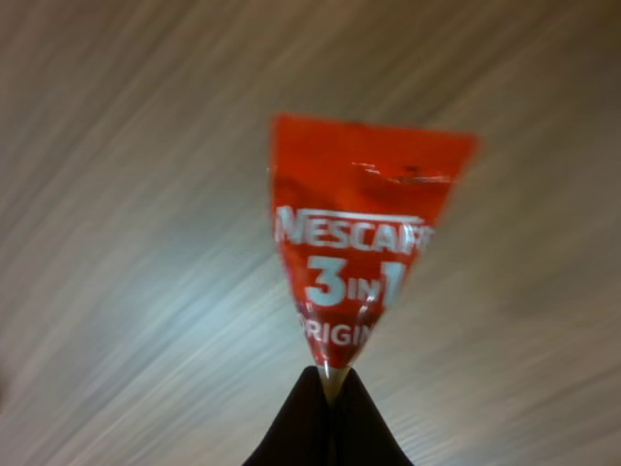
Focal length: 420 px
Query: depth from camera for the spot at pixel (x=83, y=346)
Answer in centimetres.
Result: It's 29.5 cm away.
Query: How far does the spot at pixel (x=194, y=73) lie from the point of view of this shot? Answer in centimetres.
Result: Looks like 22.3 cm.
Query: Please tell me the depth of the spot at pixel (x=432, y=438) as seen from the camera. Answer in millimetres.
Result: Roughly 229 mm from the viewpoint.
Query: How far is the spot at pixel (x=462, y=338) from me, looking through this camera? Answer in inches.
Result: 8.3 in.
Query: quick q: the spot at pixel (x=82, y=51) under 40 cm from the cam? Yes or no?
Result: Yes.
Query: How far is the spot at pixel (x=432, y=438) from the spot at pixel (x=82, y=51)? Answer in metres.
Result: Around 0.293 m.
